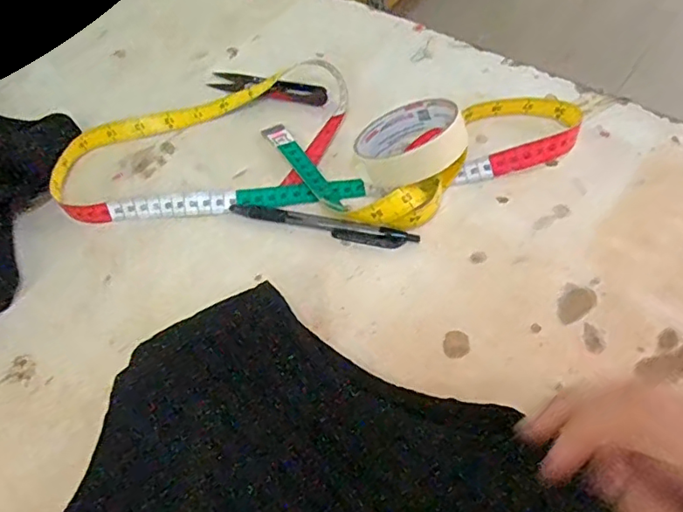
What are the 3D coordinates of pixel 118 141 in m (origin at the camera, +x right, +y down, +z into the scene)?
(-0.191, -0.097, 0.480)

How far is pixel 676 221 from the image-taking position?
15.57 inches

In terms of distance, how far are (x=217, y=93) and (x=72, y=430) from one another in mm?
311

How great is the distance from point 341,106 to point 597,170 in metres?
0.213

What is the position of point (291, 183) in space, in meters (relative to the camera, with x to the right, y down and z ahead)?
(-0.039, -0.057, 0.441)

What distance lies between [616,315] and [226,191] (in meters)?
0.292

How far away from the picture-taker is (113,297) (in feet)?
1.304

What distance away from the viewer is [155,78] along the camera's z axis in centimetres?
53.6

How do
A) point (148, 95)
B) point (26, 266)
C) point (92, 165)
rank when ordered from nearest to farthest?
point (26, 266)
point (92, 165)
point (148, 95)

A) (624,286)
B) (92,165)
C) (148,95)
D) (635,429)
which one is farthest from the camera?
(148,95)

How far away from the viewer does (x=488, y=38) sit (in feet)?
6.277

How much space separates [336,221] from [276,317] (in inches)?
3.63

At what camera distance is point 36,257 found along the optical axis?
1.383 feet

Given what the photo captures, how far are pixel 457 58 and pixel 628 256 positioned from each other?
0.241 m

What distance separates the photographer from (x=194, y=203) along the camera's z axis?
0.434 metres

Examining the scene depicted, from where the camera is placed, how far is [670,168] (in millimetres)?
423

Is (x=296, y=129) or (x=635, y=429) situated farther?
(x=296, y=129)

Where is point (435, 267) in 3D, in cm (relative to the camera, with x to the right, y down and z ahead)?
(6.5, 0.8, 39.1)

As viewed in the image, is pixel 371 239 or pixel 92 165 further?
pixel 92 165

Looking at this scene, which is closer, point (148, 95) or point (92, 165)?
point (92, 165)

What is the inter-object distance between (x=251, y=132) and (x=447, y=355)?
0.834ft

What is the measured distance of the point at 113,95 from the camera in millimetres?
522

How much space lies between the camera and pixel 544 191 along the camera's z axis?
42.2 cm
